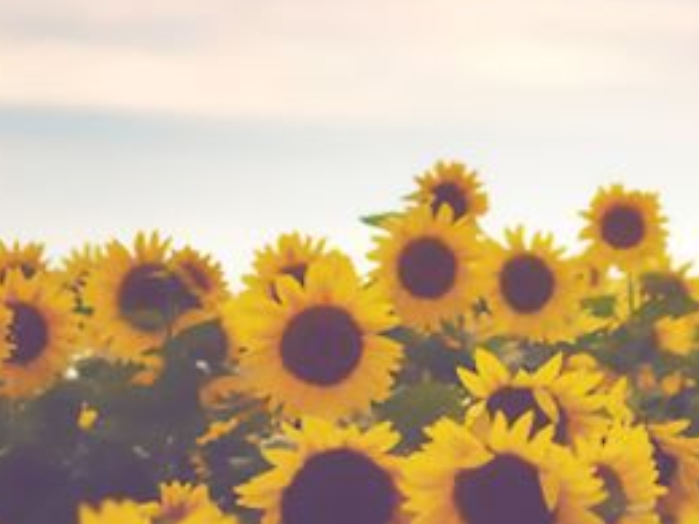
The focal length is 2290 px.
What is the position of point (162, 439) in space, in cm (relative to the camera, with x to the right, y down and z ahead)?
(-59, 56, 724)

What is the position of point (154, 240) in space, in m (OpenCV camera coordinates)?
(-0.78, -0.09, 9.10)

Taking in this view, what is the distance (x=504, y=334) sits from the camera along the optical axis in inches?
412

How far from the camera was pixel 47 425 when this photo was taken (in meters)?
7.15

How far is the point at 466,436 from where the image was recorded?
15.7ft

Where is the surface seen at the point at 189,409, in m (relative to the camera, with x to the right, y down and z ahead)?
(-0.52, 0.48, 7.39)

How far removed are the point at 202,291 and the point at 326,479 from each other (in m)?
4.23

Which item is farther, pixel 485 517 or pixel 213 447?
pixel 213 447

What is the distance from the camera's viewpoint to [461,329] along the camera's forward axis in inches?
384

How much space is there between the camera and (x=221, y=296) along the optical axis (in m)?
9.13

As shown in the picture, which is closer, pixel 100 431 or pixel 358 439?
pixel 358 439

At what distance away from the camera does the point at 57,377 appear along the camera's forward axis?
8410 millimetres

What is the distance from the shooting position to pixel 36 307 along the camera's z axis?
865 cm

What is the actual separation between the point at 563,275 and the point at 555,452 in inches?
220

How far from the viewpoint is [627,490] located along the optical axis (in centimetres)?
506

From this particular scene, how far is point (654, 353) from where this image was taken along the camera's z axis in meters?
10.9

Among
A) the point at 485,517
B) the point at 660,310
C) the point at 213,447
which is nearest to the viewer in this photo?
the point at 485,517

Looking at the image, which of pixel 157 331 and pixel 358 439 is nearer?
pixel 358 439

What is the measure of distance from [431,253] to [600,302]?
2776 mm

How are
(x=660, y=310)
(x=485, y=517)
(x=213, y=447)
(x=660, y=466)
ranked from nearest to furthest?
(x=485, y=517), (x=660, y=466), (x=213, y=447), (x=660, y=310)

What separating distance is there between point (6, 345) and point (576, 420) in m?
2.96

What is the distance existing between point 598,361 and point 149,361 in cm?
313

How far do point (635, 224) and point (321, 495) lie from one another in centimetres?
836
